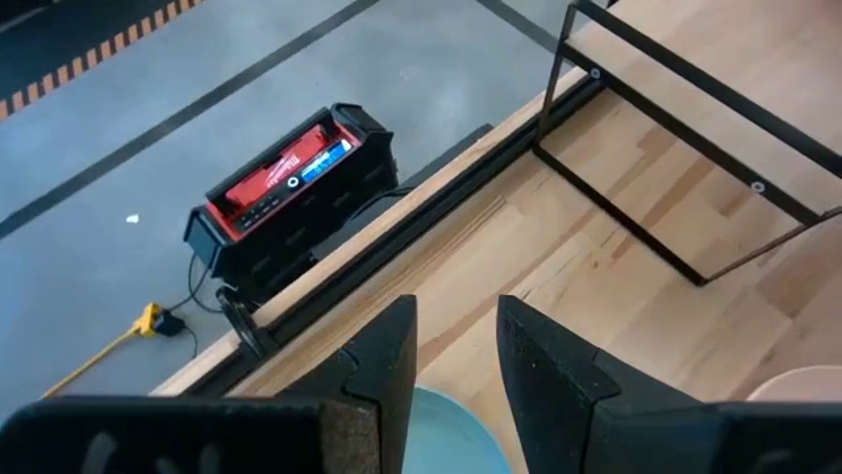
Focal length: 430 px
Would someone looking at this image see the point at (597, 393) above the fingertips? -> no
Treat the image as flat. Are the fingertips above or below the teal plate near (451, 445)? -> above
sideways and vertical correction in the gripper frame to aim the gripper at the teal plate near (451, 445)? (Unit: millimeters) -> right by 12 millimeters, down by 214 millimeters
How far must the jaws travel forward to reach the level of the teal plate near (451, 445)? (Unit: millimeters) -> approximately 166 millimeters
